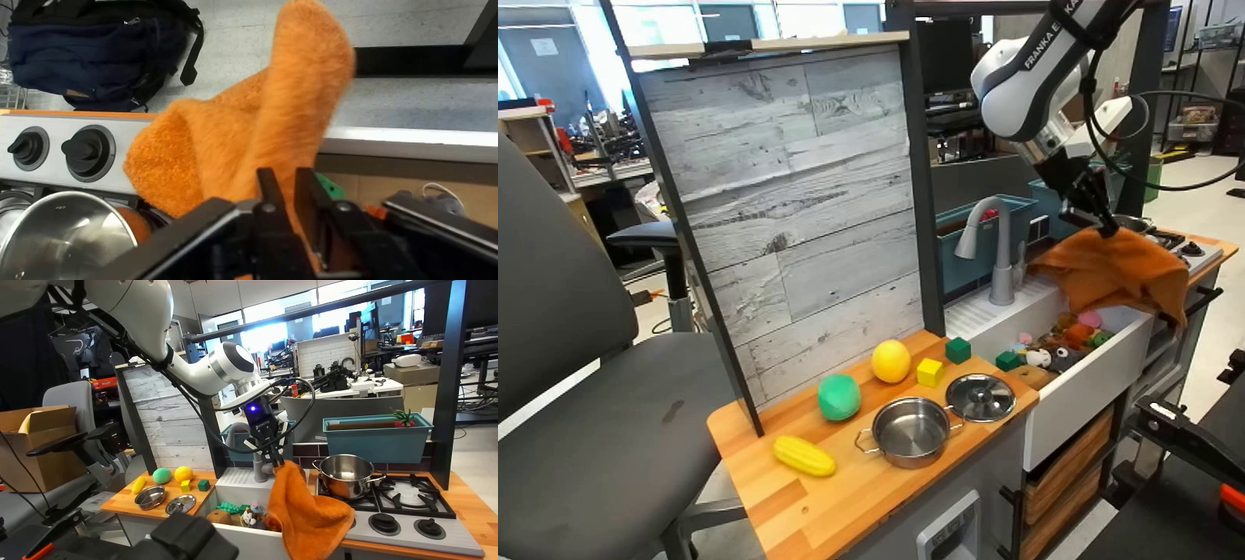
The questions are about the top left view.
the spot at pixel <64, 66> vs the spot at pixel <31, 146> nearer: the spot at pixel <31, 146>
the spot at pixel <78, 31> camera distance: 75.5 cm
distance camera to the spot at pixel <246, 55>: 100.6 cm
